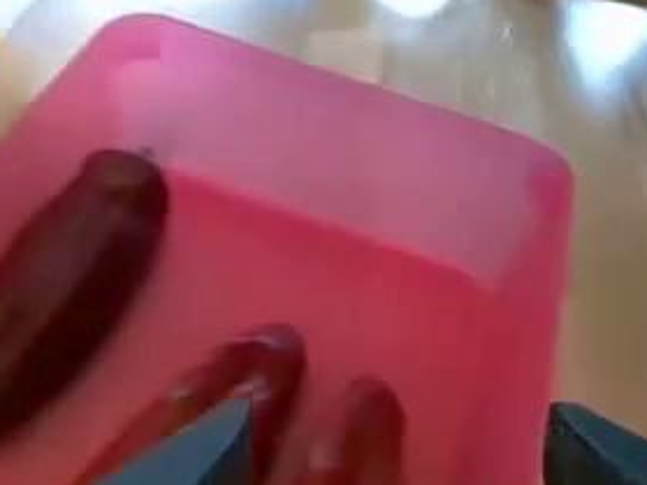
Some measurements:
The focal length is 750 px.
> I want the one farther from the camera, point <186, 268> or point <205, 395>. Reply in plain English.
Of point <186, 268> and point <205, 395>, the one farther from the camera is point <186, 268>.
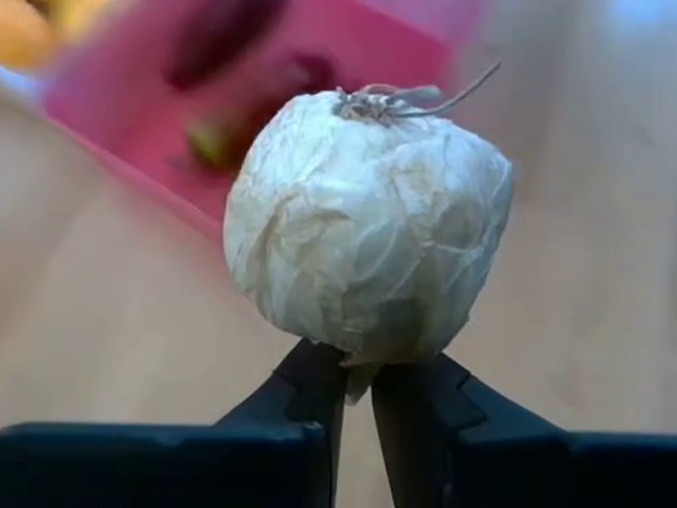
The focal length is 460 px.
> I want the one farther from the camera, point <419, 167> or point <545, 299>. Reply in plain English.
Of point <419, 167> and point <545, 299>, the one farther from the camera is point <545, 299>.
